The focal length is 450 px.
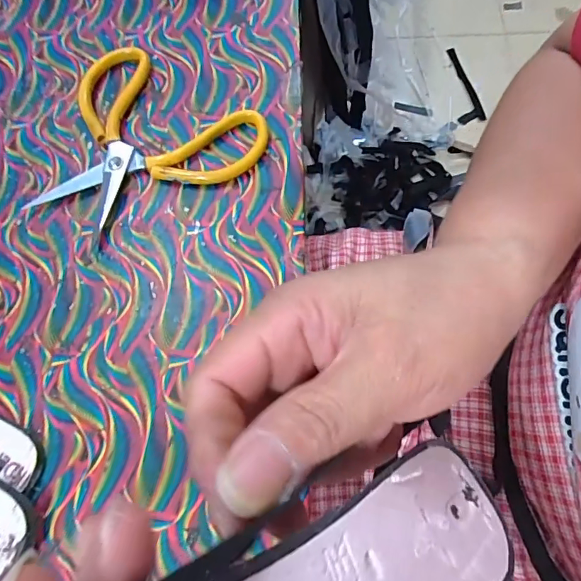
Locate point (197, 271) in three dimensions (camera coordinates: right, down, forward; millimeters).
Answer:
(-68, -14, 328)

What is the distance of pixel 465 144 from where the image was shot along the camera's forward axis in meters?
1.145

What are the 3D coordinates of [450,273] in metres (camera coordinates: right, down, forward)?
(0.054, -0.006, 0.152)

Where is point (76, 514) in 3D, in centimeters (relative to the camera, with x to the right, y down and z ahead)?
(-13.1, 13.7, 27.3)

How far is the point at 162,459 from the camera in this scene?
11.17 inches

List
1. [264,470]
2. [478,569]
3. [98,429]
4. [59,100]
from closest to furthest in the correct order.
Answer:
[264,470] < [478,569] < [98,429] < [59,100]

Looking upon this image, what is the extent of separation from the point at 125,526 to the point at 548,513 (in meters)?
0.250

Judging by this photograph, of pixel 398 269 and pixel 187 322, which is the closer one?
pixel 398 269

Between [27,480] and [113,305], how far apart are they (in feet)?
0.398

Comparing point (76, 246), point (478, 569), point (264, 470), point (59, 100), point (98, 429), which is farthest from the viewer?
point (59, 100)

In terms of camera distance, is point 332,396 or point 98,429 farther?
point 98,429

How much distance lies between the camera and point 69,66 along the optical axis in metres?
0.403

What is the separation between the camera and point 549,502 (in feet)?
0.803

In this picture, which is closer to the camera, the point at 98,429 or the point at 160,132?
the point at 98,429

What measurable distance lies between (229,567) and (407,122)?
49.06 inches

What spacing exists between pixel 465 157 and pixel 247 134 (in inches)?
36.74

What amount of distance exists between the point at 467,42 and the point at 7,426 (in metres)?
1.489

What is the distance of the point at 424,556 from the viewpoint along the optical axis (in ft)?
0.420

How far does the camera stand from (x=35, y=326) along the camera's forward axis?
31.8cm

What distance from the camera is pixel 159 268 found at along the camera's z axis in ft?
1.083

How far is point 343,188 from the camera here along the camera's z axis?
1.122 meters

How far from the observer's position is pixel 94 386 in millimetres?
303

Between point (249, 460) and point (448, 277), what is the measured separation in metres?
0.088
